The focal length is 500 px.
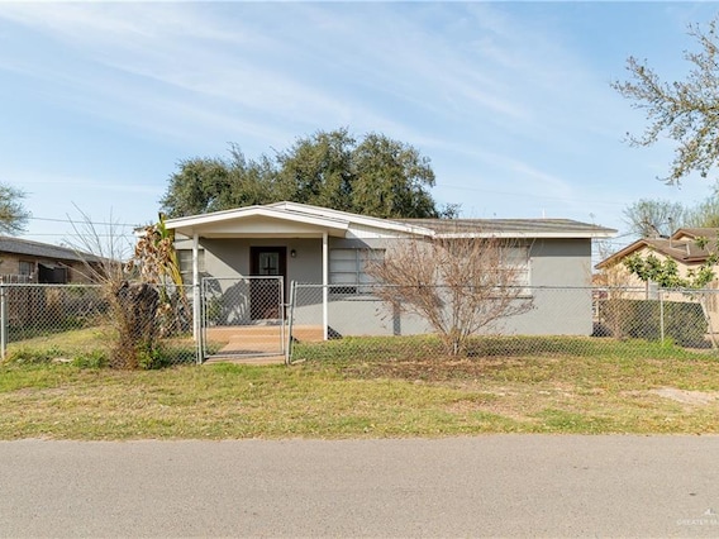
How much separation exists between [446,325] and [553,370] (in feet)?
6.76

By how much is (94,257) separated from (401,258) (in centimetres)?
594

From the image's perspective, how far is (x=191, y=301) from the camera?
13924 mm

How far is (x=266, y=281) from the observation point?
1431 centimetres

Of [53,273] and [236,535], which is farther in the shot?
[53,273]

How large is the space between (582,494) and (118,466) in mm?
3714

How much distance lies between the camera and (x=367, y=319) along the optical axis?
13576mm

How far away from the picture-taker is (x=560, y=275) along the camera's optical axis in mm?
13935

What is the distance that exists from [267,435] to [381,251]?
9.23 m

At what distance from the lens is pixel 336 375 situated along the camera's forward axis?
7.97m

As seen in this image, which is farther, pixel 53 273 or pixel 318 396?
pixel 53 273

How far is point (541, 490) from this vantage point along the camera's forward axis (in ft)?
12.4

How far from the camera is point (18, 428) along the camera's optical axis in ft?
17.0

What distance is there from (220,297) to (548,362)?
28.7ft

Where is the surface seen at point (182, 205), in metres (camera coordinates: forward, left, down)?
(30.43, 10.89, -3.94)

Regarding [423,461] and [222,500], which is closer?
[222,500]

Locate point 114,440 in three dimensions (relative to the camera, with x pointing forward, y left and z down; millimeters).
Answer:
(4815, 2400, 1679)

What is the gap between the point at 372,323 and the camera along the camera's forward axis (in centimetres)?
1356

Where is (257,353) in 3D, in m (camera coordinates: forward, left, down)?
(9.70, 2.00, 1.64)

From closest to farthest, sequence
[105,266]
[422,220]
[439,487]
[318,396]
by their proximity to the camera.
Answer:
[439,487], [318,396], [105,266], [422,220]

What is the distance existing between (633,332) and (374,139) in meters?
21.1

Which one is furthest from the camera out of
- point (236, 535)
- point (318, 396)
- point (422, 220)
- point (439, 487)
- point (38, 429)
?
point (422, 220)

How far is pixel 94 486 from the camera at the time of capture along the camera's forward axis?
3777mm
